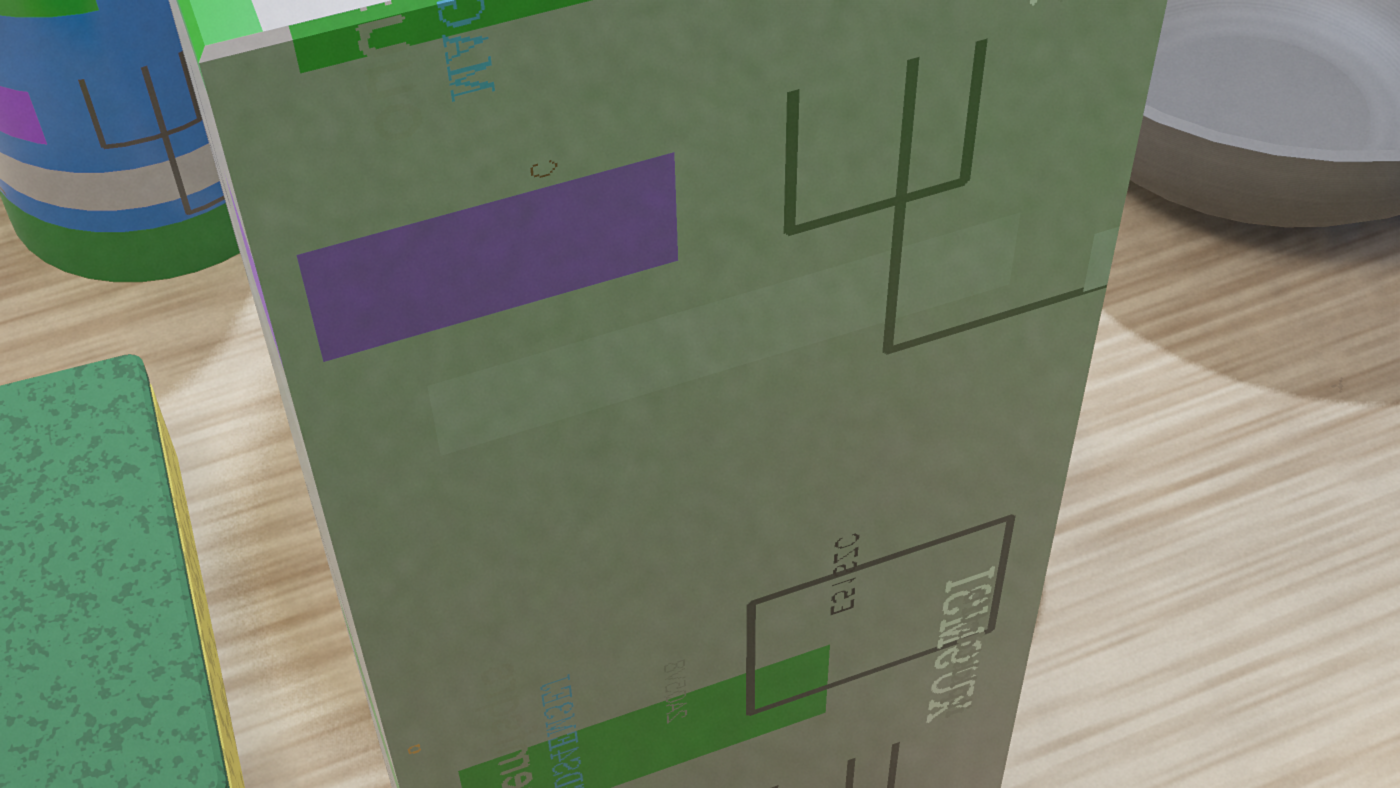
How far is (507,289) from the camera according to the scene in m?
0.171

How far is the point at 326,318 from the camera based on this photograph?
0.542ft

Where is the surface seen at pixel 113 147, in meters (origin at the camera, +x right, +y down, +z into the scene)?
(-0.115, -0.048, 0.372)

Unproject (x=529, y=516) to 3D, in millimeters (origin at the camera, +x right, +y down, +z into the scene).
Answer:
(-18, 13, 196)

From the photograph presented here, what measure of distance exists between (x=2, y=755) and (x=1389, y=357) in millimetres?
269

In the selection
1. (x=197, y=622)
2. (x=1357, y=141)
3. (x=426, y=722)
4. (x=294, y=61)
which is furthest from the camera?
(x=1357, y=141)

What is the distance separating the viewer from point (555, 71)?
6.08 inches

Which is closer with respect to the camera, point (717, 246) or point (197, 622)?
point (717, 246)

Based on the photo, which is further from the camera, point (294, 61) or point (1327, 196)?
point (1327, 196)

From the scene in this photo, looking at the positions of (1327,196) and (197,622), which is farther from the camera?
(1327,196)

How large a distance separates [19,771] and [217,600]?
0.063m

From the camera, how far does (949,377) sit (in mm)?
206

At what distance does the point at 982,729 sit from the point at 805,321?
4.03 inches

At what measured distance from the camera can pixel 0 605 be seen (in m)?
0.310

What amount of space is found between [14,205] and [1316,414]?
268mm

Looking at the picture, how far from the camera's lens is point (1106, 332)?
15.21 inches

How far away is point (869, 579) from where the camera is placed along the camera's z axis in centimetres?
23.0

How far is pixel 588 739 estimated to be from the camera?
0.233 metres

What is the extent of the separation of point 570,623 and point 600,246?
0.188ft

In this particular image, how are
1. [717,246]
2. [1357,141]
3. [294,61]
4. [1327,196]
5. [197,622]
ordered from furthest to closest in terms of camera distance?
[1357,141] > [1327,196] > [197,622] > [717,246] > [294,61]

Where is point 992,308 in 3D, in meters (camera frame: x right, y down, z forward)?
(0.031, -0.009, 0.200)

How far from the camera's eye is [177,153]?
378 mm

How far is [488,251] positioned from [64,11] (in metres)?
0.213
